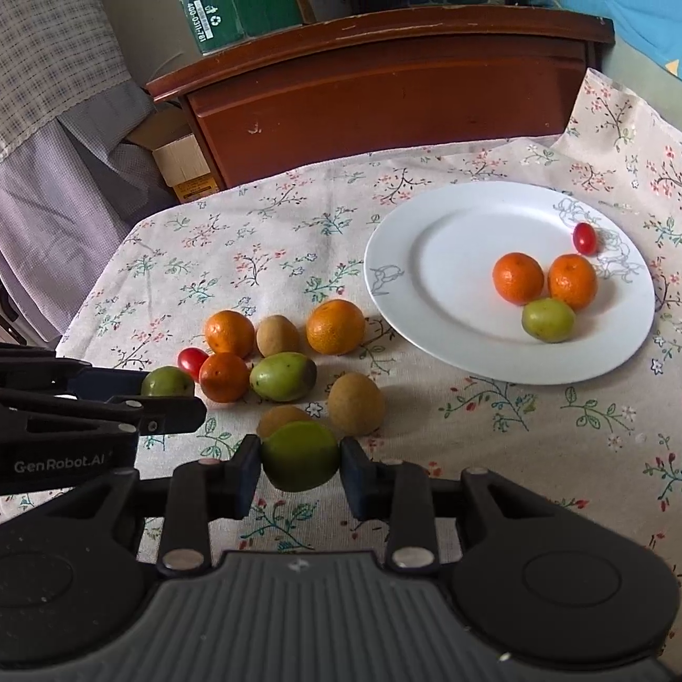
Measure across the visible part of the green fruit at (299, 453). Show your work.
True size ≈ 2.5 cm
Endpoints: (292, 422), (308, 488)
Size in pixels = √((308 − 292)² + (488 − 422)²) = 68 px
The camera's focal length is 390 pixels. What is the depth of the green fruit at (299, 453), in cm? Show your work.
Distance = focal length × true size ÷ size in pixels = 390 × 2.5 ÷ 68 = 14.3 cm
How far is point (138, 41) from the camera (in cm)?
58.8
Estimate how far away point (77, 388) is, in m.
0.182
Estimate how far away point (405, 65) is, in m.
0.291
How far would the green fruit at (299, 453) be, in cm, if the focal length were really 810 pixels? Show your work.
Distance = focal length × true size ÷ size in pixels = 810 × 2.5 ÷ 68 = 29.8 cm
